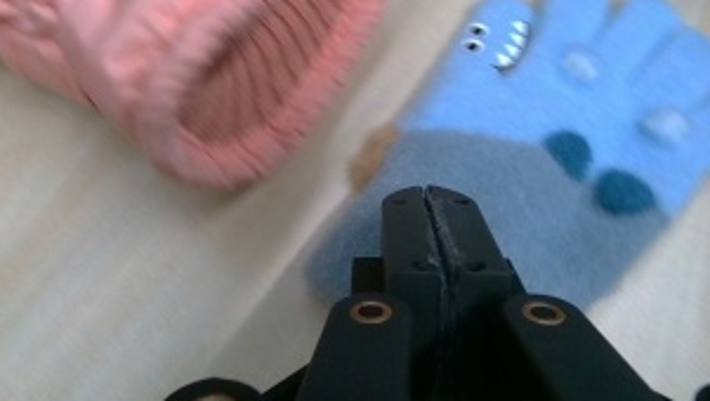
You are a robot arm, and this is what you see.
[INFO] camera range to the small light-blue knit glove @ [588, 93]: 14 cm
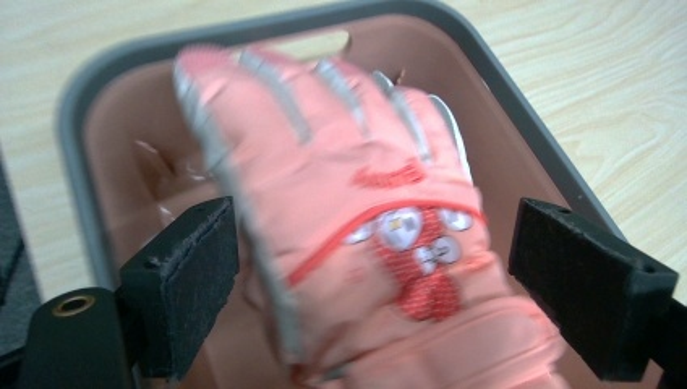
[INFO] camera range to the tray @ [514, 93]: 18 cm
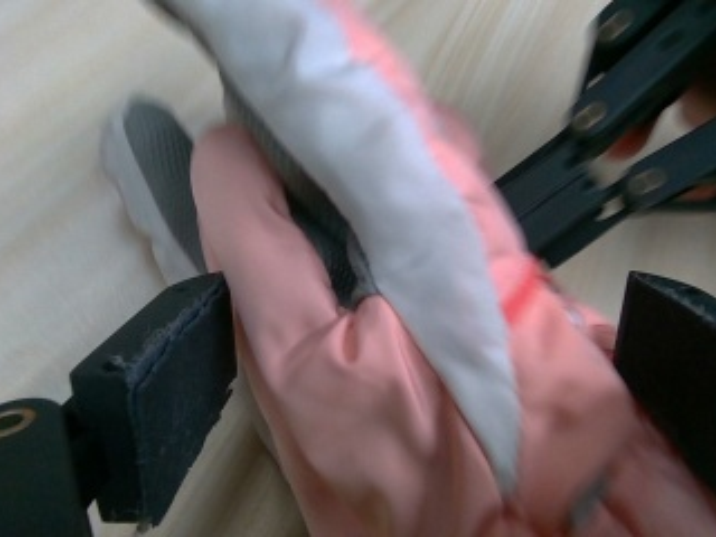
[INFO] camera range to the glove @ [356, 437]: 8 cm
